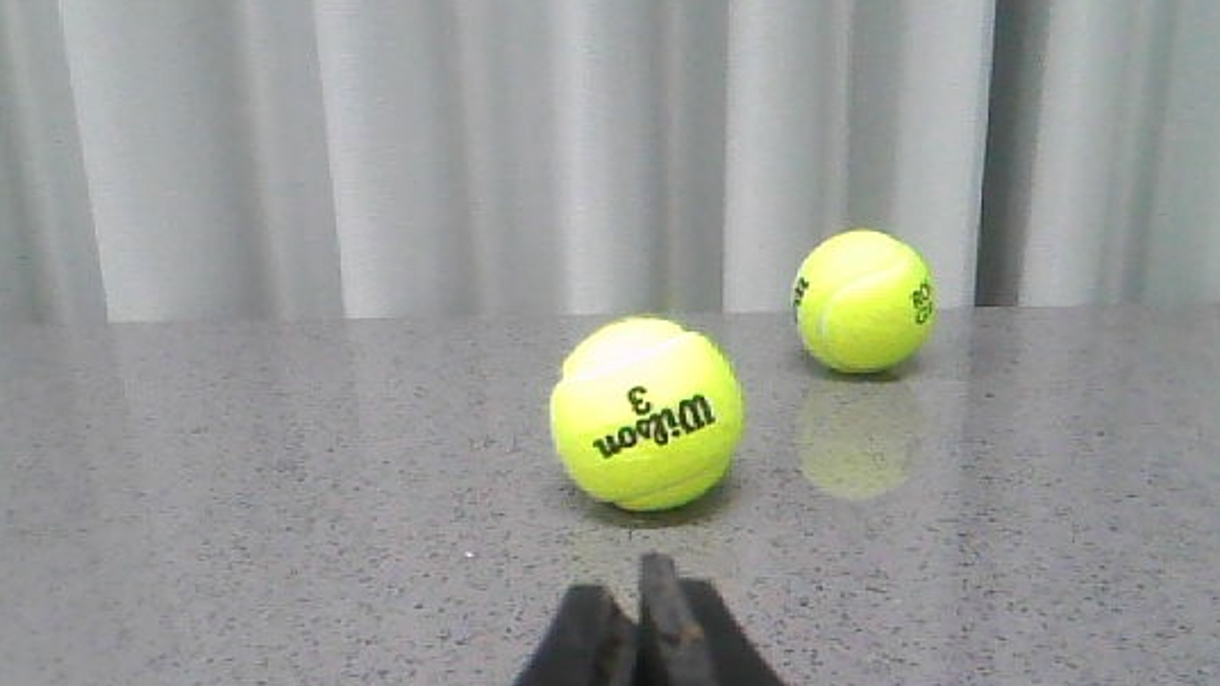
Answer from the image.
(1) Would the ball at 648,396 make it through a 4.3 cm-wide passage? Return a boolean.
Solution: False
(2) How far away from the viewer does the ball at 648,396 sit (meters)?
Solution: 0.359 m.
